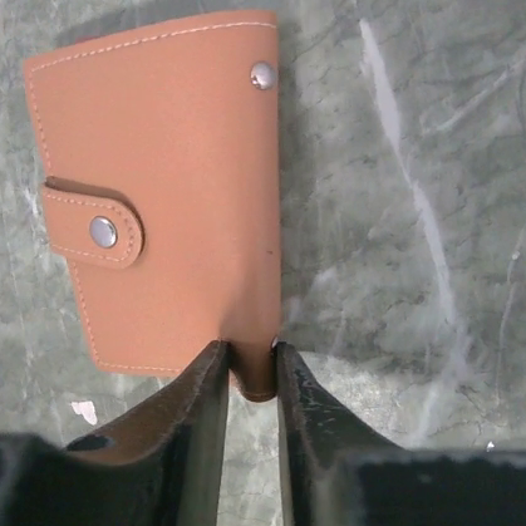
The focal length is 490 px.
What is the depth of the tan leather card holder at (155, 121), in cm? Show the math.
Actual size ~ 10.4 cm
Edges: (150, 25), (155, 374)
Size in pixels = sqrt((155 - 150)**2 + (374 - 25)**2) = 349 px
Distance from the camera = focal length * actual size / size in pixels = 490 * 10.4 / 349 = 14.6 cm
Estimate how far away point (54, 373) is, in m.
0.203
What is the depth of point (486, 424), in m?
0.142
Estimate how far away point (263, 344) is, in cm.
14.6
